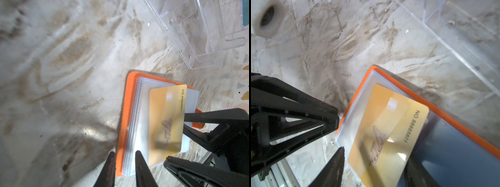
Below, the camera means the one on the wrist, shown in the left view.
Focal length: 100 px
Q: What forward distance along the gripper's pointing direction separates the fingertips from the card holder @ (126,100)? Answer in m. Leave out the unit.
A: 0.024
